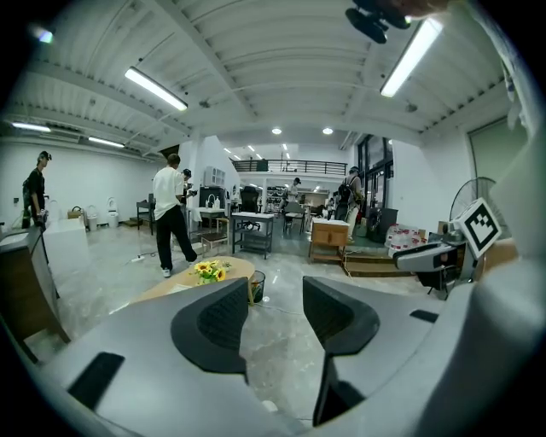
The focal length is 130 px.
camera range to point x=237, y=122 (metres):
2.4
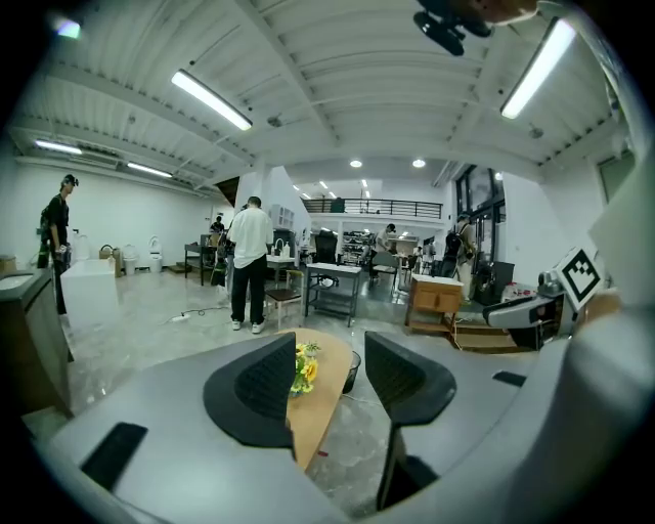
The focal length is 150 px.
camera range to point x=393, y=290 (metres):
2.9
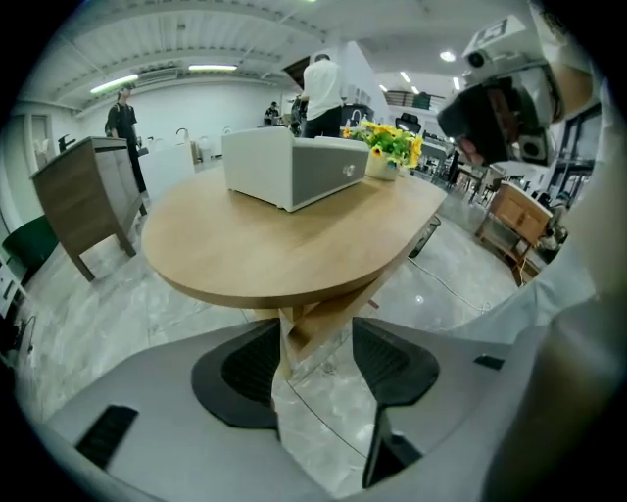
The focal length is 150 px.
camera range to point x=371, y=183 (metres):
0.3
